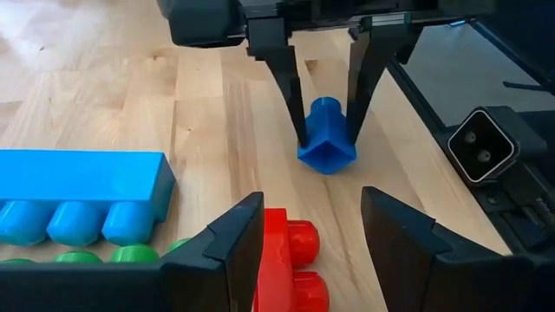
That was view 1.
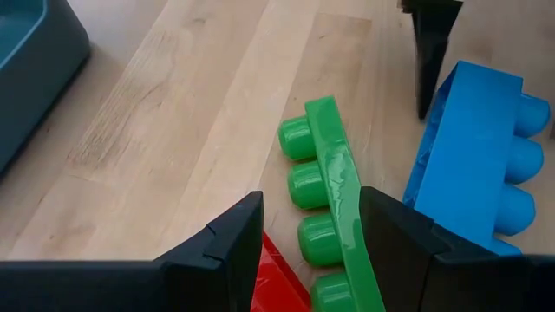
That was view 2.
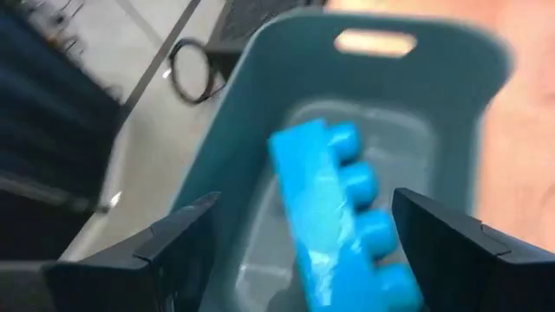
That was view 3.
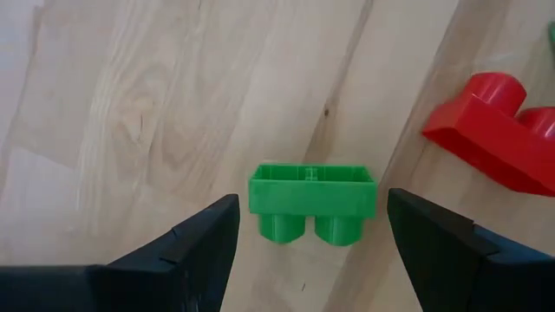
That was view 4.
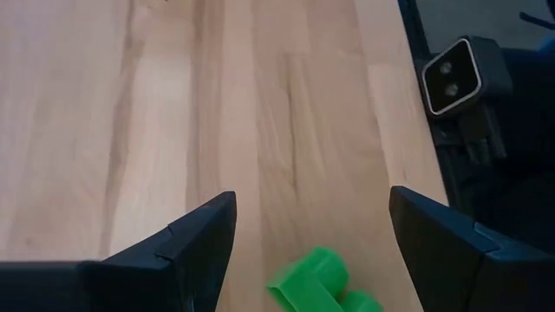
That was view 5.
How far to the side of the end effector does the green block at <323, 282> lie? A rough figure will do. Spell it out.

Right one centimetre.

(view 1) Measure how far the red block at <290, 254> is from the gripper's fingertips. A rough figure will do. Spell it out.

Six centimetres.

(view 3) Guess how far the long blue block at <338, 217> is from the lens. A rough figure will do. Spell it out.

Fifteen centimetres.

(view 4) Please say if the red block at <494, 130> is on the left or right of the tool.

Right.

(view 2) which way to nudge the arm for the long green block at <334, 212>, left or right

Right.

